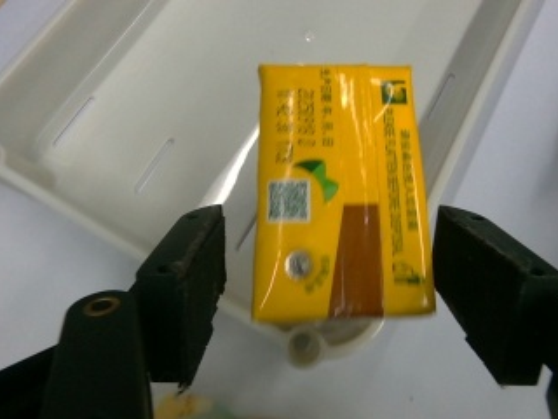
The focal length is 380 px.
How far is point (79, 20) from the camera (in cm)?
19.5
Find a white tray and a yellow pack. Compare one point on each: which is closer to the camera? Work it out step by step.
White tray: pixel (115, 117), depth ≈ 21.3 cm
Yellow pack: pixel (344, 259), depth ≈ 9.4 cm
Depths: 9.4 < 21.3
Closer: yellow pack
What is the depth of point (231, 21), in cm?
23.1
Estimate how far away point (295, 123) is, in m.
0.103
